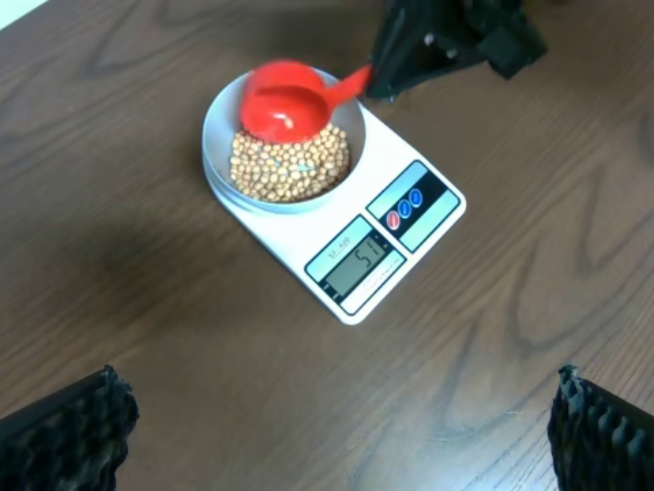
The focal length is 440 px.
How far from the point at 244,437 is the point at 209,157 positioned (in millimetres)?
209

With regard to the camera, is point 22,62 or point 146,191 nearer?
point 146,191

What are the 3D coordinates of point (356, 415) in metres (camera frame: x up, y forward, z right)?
(-0.130, 0.338, 0.023)

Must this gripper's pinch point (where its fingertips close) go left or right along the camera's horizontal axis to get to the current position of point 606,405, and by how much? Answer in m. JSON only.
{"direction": "right", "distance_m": 0.047}

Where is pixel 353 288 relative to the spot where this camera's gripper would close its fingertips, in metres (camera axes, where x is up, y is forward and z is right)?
(-0.001, 0.259, 0.018)

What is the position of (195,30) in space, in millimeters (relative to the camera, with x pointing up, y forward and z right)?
(221, 459, -135)

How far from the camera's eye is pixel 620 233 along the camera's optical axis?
38.7 cm

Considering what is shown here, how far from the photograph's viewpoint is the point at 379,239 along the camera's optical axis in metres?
0.37

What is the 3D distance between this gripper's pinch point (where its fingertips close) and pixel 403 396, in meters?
0.27

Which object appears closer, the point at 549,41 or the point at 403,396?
the point at 403,396

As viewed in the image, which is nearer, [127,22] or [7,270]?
[7,270]

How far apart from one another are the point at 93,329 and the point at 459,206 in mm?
319

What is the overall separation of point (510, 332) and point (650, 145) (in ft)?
0.81

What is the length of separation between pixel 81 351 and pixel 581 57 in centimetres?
54.9

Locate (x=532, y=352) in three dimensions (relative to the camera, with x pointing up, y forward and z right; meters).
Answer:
(-0.087, 0.353, 0.168)

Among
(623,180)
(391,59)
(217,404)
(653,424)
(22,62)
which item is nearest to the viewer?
(653,424)

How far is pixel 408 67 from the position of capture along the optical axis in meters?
0.29

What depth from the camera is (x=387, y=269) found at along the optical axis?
360mm

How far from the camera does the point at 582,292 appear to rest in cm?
37.0

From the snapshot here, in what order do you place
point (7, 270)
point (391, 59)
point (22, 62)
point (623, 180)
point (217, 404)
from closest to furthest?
1. point (391, 59)
2. point (217, 404)
3. point (7, 270)
4. point (623, 180)
5. point (22, 62)

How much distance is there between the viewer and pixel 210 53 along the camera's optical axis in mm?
449

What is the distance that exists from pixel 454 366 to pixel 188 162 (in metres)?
0.29

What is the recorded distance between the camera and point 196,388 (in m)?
0.34

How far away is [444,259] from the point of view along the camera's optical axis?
0.38 metres

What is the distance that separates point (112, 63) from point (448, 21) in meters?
0.35

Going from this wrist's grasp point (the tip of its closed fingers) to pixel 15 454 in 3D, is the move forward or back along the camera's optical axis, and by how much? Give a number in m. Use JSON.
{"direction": "back", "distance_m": 0.029}

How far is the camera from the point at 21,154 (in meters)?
0.41
